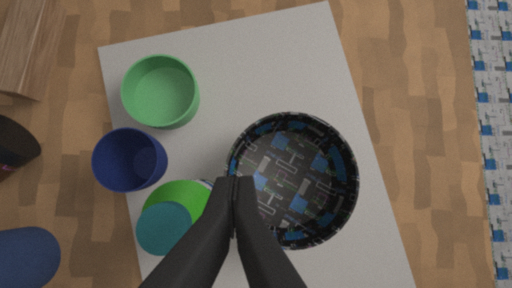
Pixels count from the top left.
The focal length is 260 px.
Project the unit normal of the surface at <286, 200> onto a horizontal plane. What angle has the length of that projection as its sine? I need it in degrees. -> 0
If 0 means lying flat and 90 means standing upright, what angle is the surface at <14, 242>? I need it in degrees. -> 87
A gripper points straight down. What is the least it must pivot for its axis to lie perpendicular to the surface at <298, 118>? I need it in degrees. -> 85
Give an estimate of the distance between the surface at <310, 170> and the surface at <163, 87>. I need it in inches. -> 7.4
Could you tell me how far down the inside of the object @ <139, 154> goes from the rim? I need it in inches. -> 2.3
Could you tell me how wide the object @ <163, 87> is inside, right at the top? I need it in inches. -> 2.8
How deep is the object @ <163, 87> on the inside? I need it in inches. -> 1.0
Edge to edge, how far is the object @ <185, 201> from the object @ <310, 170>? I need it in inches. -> 0.2
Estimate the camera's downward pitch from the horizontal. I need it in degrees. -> 82
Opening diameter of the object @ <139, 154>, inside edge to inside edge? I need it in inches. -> 2.2
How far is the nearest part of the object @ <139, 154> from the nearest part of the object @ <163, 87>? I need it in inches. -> 0.4
